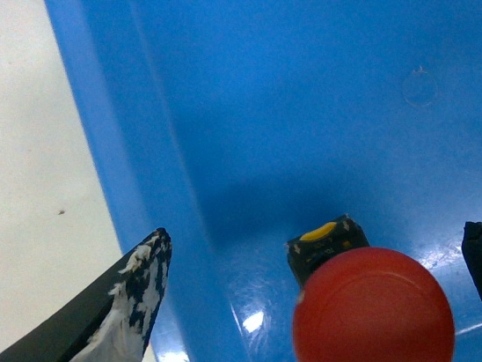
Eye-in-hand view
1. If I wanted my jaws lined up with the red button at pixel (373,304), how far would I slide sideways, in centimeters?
0.9 centimetres to the right
